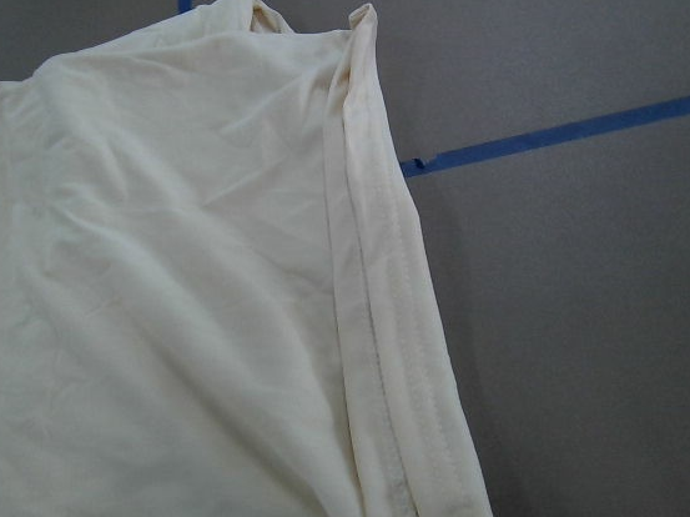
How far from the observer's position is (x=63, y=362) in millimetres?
277

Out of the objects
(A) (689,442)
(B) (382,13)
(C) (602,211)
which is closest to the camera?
(A) (689,442)

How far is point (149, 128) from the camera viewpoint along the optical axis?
0.339 meters

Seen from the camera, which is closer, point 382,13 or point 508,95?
point 508,95

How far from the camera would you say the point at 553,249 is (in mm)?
263

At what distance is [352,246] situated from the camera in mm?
283

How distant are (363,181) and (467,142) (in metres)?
0.058

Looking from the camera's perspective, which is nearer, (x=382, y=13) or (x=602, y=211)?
(x=602, y=211)

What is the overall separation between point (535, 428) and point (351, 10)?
10.40 inches

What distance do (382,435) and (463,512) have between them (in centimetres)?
4.3

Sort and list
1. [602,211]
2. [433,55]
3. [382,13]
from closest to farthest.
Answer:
1. [602,211]
2. [433,55]
3. [382,13]

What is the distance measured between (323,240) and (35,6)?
31.3cm

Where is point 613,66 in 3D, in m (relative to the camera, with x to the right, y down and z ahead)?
(0.138, -0.098, 0.298)

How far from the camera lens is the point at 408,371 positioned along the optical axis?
0.820 feet

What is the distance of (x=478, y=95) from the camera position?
308 millimetres

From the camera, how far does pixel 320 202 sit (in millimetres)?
300

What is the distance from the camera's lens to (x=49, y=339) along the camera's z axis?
285 mm

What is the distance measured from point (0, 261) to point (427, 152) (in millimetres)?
242

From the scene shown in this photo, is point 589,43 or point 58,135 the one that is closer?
point 589,43

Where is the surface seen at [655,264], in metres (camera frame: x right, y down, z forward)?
(0.135, 0.002, 0.251)

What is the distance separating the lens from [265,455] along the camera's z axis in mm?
240

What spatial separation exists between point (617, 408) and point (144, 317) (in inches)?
8.31

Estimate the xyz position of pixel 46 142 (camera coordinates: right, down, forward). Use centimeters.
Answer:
(-17.8, -6.9, 34.5)
